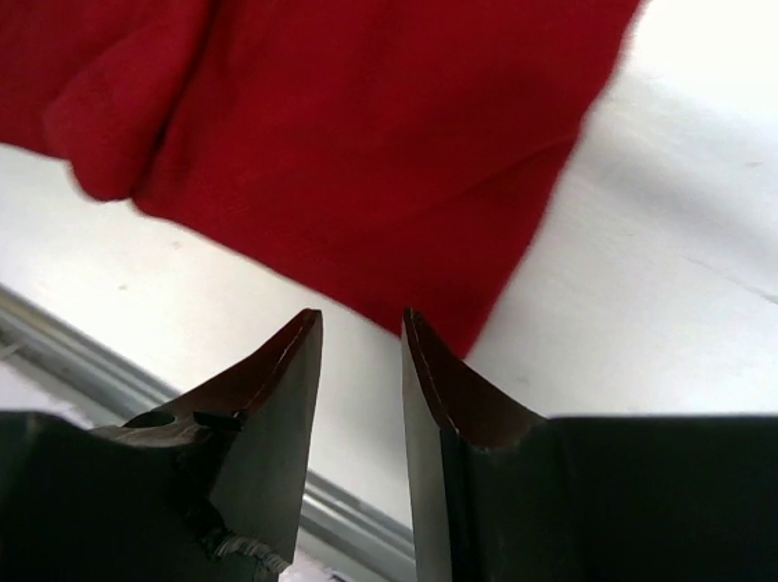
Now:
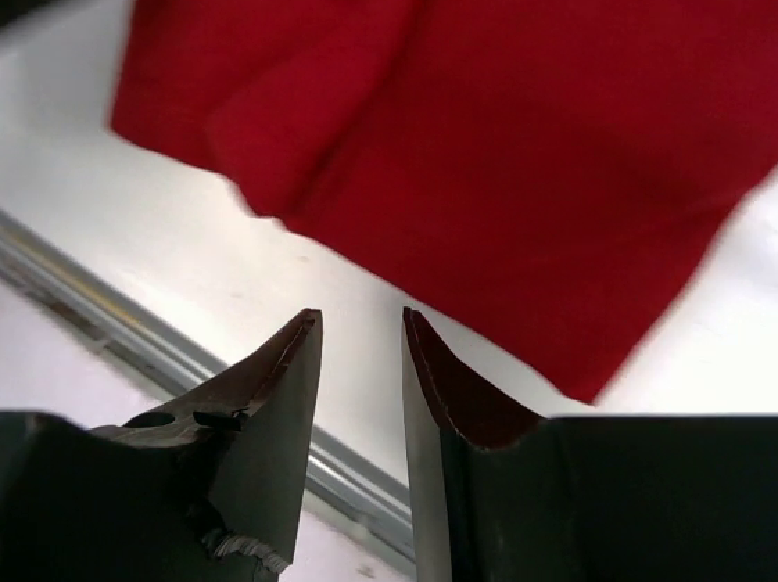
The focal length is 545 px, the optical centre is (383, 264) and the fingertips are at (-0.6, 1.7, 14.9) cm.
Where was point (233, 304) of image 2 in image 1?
[124, 297]
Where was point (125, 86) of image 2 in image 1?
out of view
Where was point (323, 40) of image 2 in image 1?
[150, 17]
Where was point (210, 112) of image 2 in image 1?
[50, 99]
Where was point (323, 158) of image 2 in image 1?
[158, 136]
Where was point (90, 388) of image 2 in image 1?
[0, 394]
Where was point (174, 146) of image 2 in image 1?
[23, 136]
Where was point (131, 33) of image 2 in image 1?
out of view
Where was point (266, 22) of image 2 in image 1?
[97, 5]
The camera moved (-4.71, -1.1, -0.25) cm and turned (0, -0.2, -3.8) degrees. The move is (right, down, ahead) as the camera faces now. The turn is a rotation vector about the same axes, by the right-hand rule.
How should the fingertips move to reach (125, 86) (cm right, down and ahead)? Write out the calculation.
Match in image 1: out of view, so can't triangulate
Depth by eye ~ 19.7 cm
Right of the camera = (x - centre x) * depth / focal length = (125 - 383) * 19.7 / 545 = -9.3 cm
Down from the camera = (y - centre y) * depth / focal length = (86 - 264) * 19.7 / 545 = -6.4 cm
Offset = (right, down, depth) - fingertips = (-9.3, -6.4, 19.7) - (-0.6, 1.7, 14.9) = (-8.7, -8.1, 4.8) cm
Between the fingers? no
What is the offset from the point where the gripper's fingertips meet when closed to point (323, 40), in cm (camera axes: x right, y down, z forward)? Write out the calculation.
Match in image 1: (150, 17)
Lens distortion: small
Without the rotation = (150, 17) rotated by (0, 0.2, 3.8) degrees = (169, 3)
Parallax in x = 169 - 323 = -154 px
Pixels from centre = 169 - 383 = -214 px
Depth = (focal length * move right - pixels from centre * move ahead) / parallax = (545 * (-4.71) - (-214) * (-0.25)) / (-154) = (-2566.95 - 53.5) / (-154) = -2620.45 / (-154) = 17.0 cm
Right of the camera = (x - centre x) * depth / focal length = (323 - 383) * 17.0 / 545 = -1.9 cm
Down from the camera = (y - centre y) * depth / focal length = (40 - 264) * 17.0 / 545 = -7.0 cm
Offset = (right, down, depth) - fingertips = (-1.9, -7.0, 17.0) - (-0.6, 1.7, 14.9) = (-1.3, -8.7, 2.1) cm
Between the fingers? no
